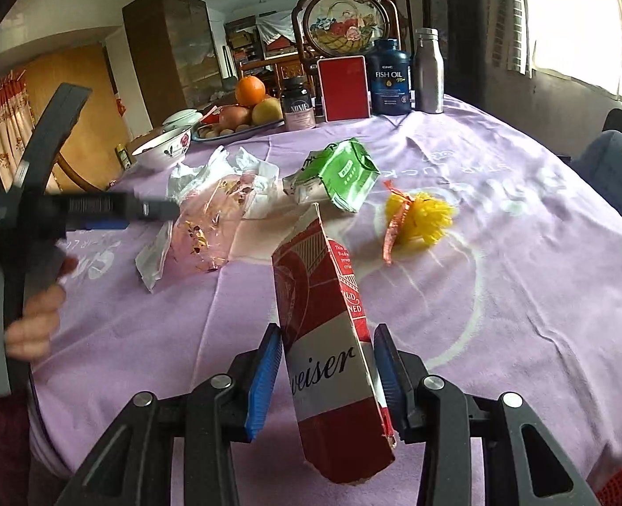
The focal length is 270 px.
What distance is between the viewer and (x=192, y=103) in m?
2.098

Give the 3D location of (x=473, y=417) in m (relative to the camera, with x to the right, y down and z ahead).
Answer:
(0.047, 0.048, 0.058)

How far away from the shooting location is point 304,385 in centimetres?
9.4

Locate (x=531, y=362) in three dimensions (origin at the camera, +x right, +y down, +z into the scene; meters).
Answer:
(0.126, 0.062, 0.108)

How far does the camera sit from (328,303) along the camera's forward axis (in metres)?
0.102

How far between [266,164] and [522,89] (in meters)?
1.510

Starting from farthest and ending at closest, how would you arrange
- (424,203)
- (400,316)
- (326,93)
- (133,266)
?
(326,93)
(133,266)
(424,203)
(400,316)

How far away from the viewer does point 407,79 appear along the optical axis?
1.550 feet

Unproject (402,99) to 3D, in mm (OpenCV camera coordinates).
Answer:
(194, -336, 499)

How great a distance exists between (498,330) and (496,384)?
4.4cm

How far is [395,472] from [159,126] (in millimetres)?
2770

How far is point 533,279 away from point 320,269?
17.6 centimetres

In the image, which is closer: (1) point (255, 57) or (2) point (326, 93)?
(2) point (326, 93)

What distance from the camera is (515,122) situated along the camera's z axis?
3.535 ft

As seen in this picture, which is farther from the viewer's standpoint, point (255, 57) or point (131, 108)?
point (255, 57)

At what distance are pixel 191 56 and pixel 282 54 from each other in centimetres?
260.3

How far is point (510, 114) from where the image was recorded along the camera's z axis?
1.092m

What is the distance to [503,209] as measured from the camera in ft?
0.744

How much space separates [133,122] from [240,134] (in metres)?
2.349

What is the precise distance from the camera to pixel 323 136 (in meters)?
0.455

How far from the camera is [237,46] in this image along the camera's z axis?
3.827m

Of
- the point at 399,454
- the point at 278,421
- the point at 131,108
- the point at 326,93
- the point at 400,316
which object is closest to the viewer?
the point at 399,454

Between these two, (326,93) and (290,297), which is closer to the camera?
(290,297)
